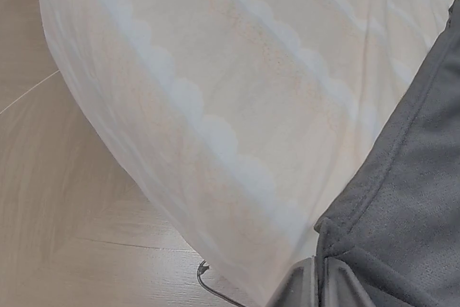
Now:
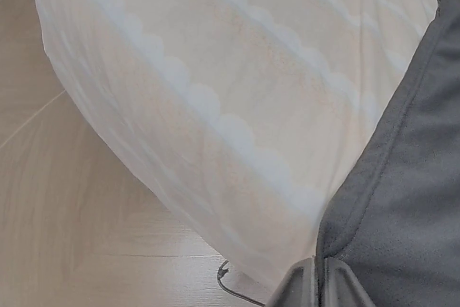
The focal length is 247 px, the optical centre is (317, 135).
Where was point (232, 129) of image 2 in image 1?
[214, 131]
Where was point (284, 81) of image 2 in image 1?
[277, 84]
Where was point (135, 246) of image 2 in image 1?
[117, 234]
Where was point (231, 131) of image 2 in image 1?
[213, 134]
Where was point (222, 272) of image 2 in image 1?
[202, 269]
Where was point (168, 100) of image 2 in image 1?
[150, 93]
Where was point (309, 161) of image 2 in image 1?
[295, 174]
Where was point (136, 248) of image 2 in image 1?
[118, 236]
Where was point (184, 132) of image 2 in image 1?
[164, 129]
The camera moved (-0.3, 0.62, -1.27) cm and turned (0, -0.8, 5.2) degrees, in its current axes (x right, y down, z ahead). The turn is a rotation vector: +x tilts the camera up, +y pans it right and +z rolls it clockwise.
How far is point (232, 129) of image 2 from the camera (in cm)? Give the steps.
Match in image 1: (214, 131)
Lens distortion: small
Corrected for the turn = (214, 131) rotated by (0, 0.8, -5.2) degrees = (218, 140)
Parallax in x = 218 - 232 = -14 px
Pixels from centre = 218 - 317 = -99 px
Depth = (focal length × move right - pixels from centre × move ahead) / parallax = (247 × (-0.3) - (-99) × (-1.27)) / (-14) = (-74.1 - 125.73) / (-14) = -199.83 / (-14) = 14.3 cm
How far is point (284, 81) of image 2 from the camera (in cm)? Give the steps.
Match in image 1: (277, 84)
Lens distortion: small
Corrected for the turn = (277, 84) rotated by (0, 0.8, -5.2) degrees = (276, 88)
Parallax in x = 276 - 284 = -8 px, too small to triangulate
Depth ≈ 15.3 cm
